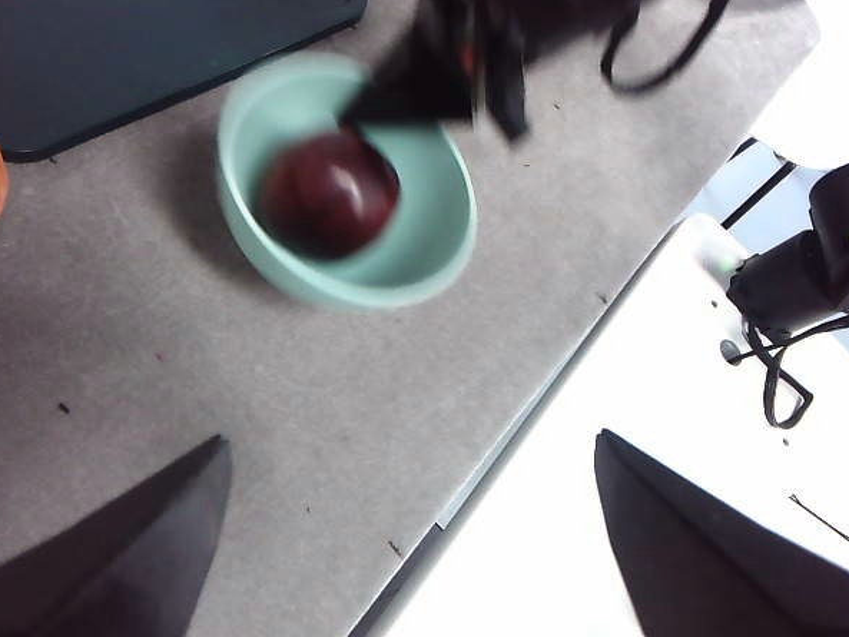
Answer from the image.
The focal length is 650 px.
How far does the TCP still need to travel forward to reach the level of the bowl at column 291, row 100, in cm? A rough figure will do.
approximately 24 centimeters
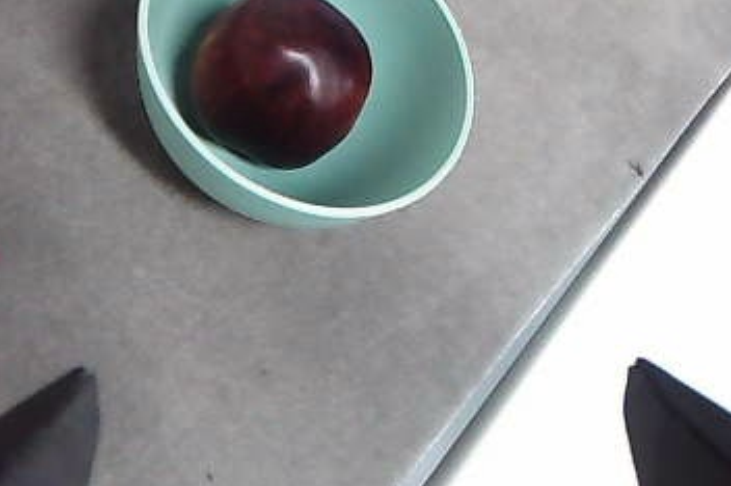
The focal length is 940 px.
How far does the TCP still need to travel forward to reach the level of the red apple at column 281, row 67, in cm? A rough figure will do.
approximately 19 centimeters
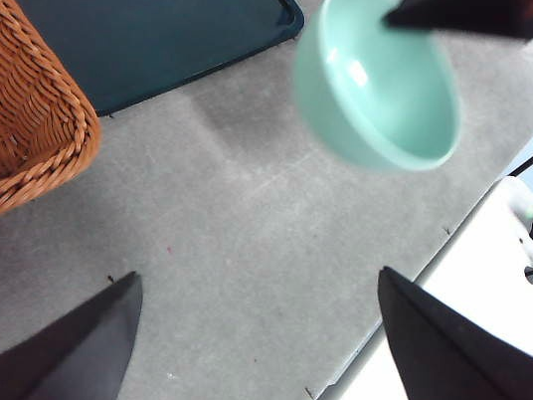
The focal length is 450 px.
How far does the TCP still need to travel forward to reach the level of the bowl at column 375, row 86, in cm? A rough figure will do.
approximately 23 centimeters
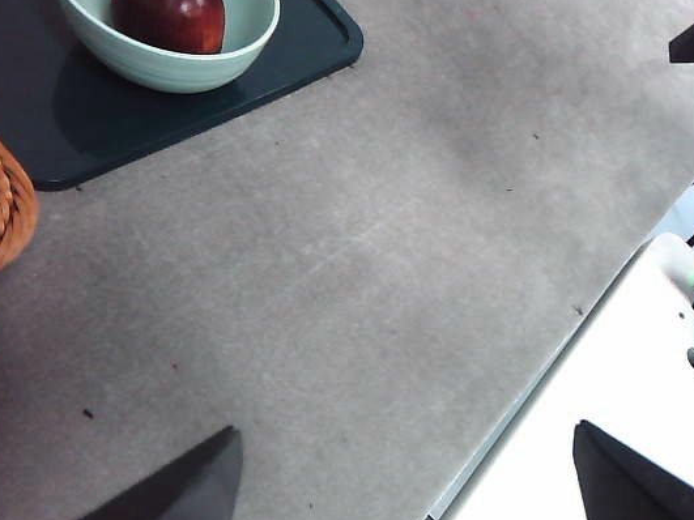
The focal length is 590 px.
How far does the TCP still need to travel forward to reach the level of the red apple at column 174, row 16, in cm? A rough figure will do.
approximately 25 centimeters
